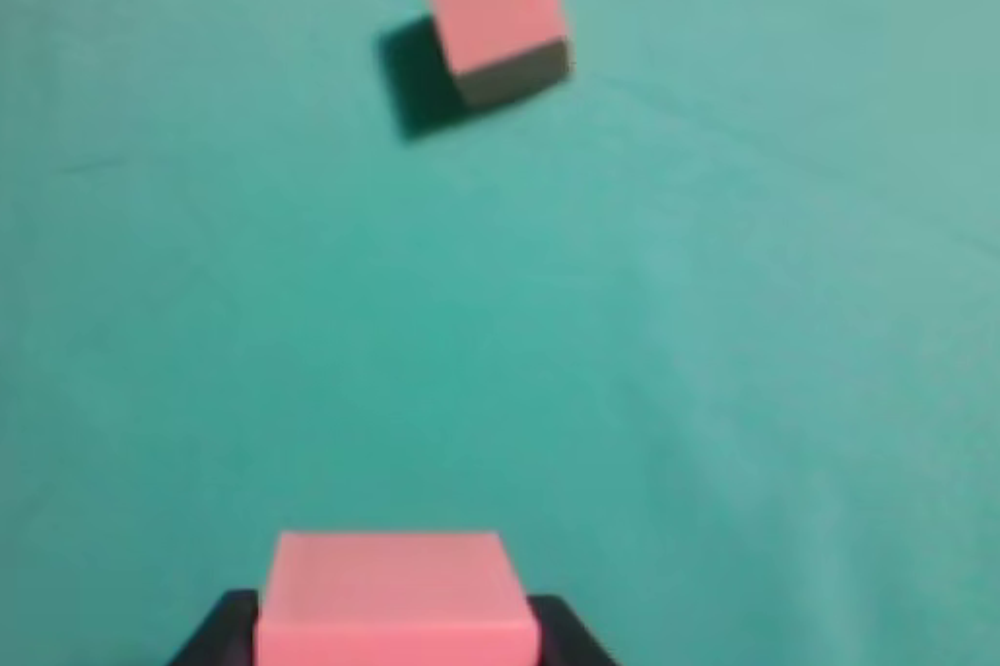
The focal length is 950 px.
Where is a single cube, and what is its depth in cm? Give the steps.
Position in the image: (492, 20)
Edge pixels: (438, 34), (560, 3)
Span in pixels = √((560 - 438)² + (34 - 3)²) = 126 px
Real span ≈ 3.0 cm
Distance = focal length × real span / span in pixels = 950 × 3.0 / 126 = 22.6 cm
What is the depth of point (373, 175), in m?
0.268
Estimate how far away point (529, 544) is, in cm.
25.9
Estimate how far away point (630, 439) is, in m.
0.254
